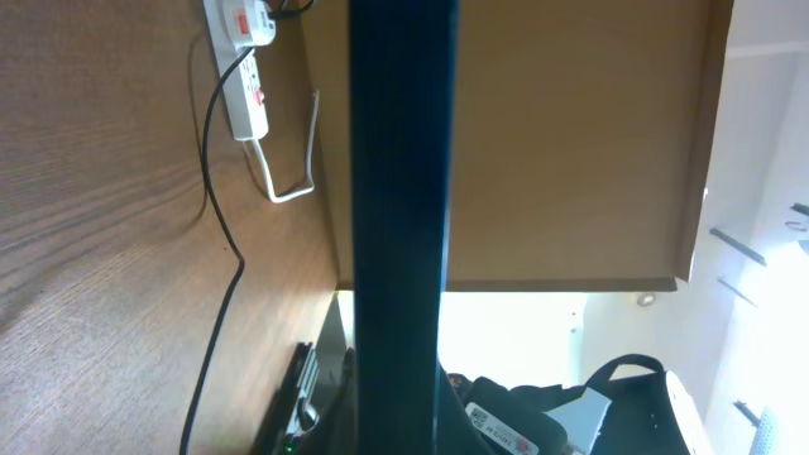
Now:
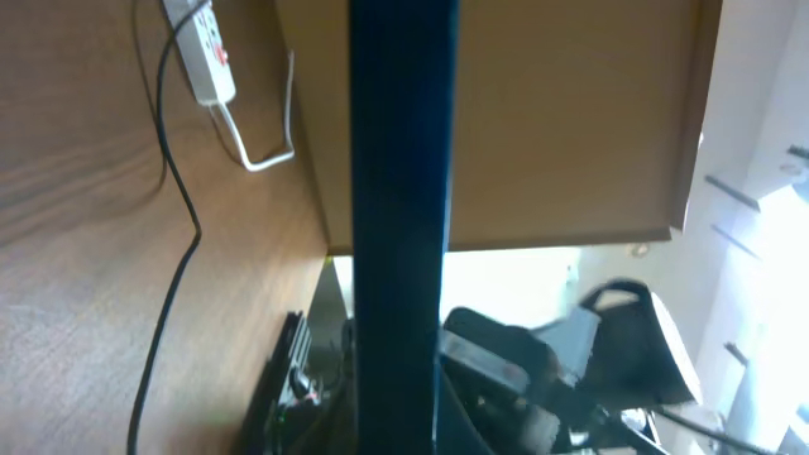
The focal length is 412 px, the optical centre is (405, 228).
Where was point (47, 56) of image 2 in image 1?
[120, 95]
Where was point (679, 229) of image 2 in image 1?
[685, 280]
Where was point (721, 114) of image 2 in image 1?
[725, 169]
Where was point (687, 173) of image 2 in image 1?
[692, 226]
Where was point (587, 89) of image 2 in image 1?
[595, 141]
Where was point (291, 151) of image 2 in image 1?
[311, 185]
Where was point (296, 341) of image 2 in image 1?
[304, 372]
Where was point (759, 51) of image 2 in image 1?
[760, 111]
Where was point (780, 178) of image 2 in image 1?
[786, 234]
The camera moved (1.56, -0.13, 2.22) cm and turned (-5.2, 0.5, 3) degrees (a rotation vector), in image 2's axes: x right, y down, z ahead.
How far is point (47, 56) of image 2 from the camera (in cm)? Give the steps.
Same point in image 1: (120, 95)
Lens distortion: small
Corrected for the turn = (120, 95) rotated by (5.2, -0.5, -3) degrees = (97, 67)
Shift in x = 97 - 47 = 50 px
Pixels from centre = 97 - 405 = -308 px
Depth = (focal length * move right - pixels from centre * move ahead) / shift = (412 * 1.56 - (-308) * 2.22) / 50 = (642.72 - (-683.76)) / 50 = 1326.48 / 50 = 26.5 cm
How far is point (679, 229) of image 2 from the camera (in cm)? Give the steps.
Same point in image 1: (685, 280)
Lens distortion: small
Corrected for the turn = (685, 280) rotated by (5.2, -0.5, -3) degrees = (680, 228)
Shift in x = 680 - 679 = 1 px, too small to triangulate
Depth by eye ~ 87.7 cm
